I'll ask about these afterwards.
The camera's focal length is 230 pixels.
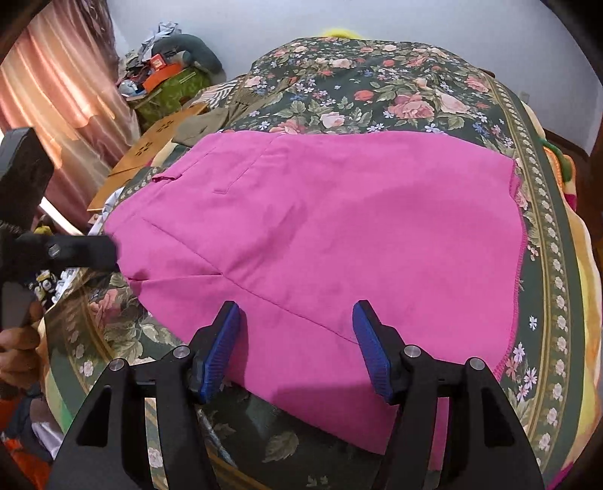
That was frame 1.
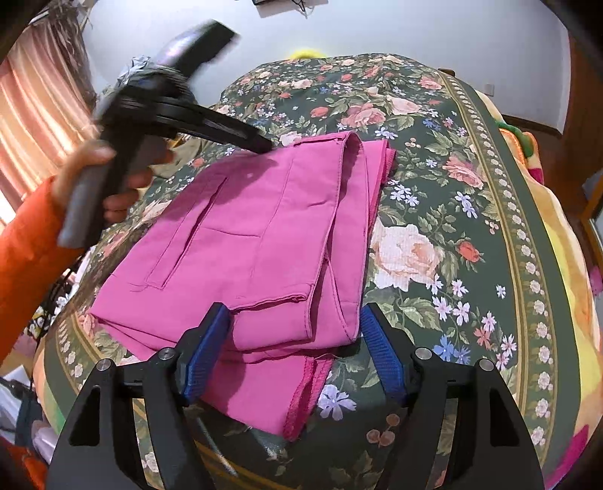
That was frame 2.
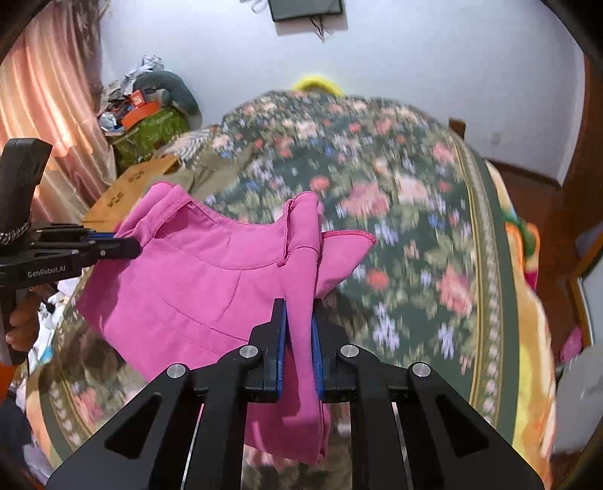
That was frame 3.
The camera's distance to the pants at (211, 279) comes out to 15.1 cm.
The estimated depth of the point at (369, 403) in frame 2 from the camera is 8.8 cm.
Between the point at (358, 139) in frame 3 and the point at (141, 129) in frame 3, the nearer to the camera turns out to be the point at (358, 139) in frame 3.
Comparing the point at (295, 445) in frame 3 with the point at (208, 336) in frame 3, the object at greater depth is the point at (208, 336) in frame 3.
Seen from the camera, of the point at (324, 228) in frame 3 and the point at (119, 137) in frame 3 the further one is the point at (119, 137) in frame 3.
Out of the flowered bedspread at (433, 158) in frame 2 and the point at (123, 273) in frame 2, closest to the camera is the point at (123, 273) in frame 2.
